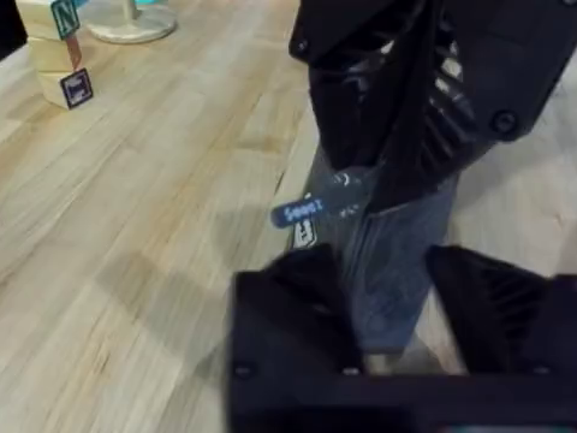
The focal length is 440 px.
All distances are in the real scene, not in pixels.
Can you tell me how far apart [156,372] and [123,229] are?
109 millimetres

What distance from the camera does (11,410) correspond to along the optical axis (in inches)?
8.25

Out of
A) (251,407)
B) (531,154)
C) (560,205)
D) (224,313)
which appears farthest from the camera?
(531,154)

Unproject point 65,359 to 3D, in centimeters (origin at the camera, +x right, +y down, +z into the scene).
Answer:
(-11.8, 7.6, 23.0)

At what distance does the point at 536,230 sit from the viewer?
32.1cm

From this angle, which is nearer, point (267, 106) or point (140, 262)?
point (140, 262)

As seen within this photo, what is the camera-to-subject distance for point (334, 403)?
0.346 feet

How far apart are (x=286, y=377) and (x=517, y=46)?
11.3cm

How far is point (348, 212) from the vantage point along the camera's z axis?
0.180m

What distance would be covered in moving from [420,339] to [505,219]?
132 mm

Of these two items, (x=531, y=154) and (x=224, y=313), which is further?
(x=531, y=154)

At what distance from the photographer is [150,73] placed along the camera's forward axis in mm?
442

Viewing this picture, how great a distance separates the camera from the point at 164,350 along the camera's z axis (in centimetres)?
23.7

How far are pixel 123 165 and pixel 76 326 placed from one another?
0.142 m

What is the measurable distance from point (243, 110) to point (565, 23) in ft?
1.037

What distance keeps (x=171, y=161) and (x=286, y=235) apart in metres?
0.118

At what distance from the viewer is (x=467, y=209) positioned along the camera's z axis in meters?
0.330

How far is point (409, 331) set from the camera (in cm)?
24.0

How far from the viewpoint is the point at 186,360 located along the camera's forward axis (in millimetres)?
234

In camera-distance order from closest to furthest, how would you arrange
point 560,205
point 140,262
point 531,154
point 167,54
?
point 140,262 → point 560,205 → point 531,154 → point 167,54

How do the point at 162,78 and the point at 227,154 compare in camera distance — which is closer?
the point at 227,154

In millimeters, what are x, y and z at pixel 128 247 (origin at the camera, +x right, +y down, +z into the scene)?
(-105, 20, 285)

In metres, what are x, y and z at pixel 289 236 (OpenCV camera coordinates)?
(0.000, 0.014, 0.299)
